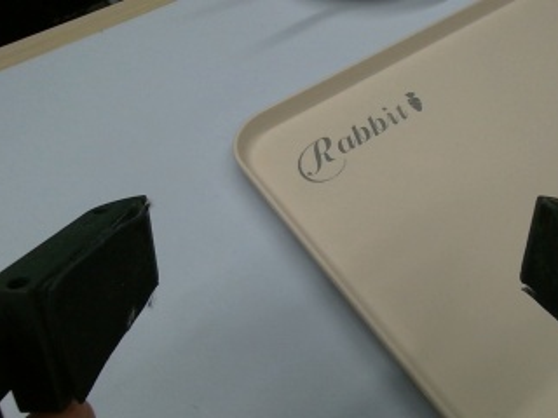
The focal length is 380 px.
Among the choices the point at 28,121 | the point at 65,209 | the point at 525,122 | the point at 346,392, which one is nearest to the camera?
the point at 346,392

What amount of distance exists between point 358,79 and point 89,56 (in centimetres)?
24.9

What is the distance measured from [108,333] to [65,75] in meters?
0.338

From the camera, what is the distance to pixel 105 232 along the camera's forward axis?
77 mm

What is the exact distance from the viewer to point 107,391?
0.584 ft

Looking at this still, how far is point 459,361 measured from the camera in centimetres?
15.6

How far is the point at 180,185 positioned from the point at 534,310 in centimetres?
20.5

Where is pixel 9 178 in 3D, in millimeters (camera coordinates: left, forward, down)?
(183, 274, -21)

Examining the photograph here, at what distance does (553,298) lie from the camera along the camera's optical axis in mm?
80

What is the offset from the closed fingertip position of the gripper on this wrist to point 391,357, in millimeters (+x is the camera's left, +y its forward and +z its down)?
(-30, 53, 64)

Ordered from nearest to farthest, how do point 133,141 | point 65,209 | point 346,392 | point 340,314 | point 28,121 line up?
point 346,392 < point 340,314 < point 65,209 < point 133,141 < point 28,121

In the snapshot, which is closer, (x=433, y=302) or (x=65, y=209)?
(x=433, y=302)

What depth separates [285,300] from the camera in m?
0.188

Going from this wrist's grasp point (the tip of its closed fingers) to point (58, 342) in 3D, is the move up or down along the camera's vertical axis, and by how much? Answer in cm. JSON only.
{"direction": "down", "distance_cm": 1.9}

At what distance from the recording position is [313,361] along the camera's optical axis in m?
0.168

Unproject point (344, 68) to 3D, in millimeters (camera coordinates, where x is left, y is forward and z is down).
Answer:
(-47, 266, -100)

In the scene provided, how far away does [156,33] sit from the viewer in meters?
0.365

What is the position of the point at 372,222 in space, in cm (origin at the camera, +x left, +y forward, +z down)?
(-5.1, 20.3, 0.7)

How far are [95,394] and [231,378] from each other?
63 millimetres

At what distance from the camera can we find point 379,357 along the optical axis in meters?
0.164

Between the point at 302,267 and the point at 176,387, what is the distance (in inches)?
3.14

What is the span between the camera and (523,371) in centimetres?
14.9

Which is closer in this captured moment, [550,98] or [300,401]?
[300,401]

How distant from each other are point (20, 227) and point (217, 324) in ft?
0.488

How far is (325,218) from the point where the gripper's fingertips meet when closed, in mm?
99

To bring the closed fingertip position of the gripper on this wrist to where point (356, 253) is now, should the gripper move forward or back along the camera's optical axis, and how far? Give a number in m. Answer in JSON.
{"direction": "forward", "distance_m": 0.084}

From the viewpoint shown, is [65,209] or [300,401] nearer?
[300,401]
